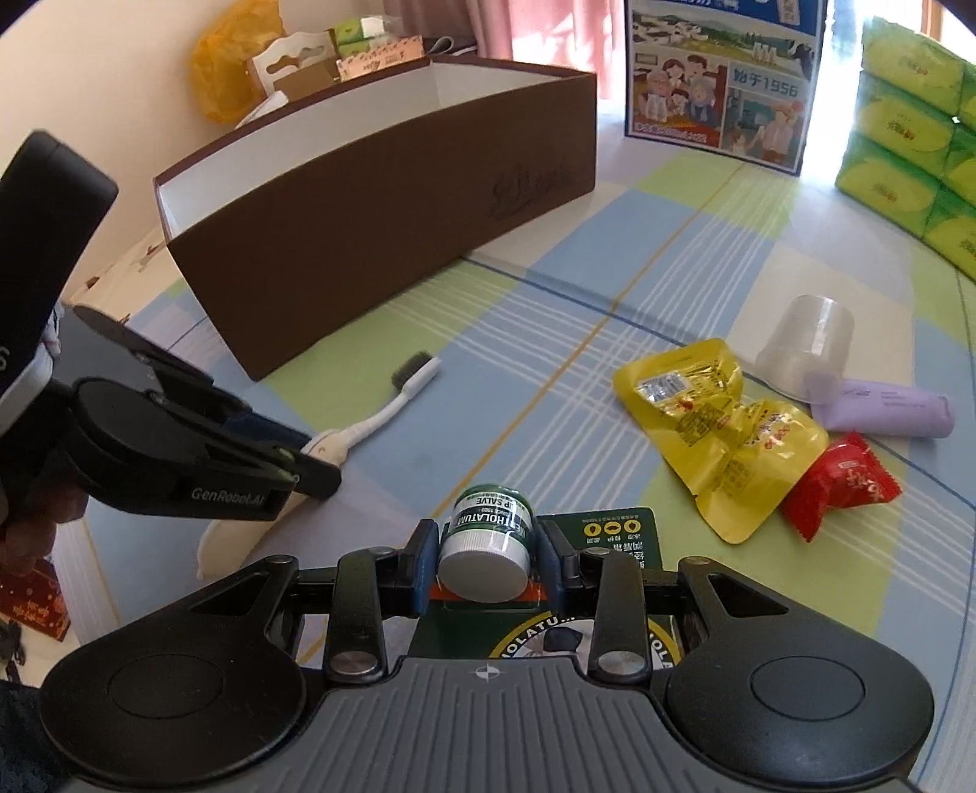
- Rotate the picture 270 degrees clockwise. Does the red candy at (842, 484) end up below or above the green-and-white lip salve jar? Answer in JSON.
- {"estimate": "above"}
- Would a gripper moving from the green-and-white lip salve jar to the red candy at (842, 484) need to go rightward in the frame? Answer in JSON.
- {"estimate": "yes"}
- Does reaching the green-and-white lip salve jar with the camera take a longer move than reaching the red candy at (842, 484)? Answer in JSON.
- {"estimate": "no"}
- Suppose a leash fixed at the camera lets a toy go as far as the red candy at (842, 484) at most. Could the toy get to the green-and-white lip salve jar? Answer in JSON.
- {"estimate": "yes"}
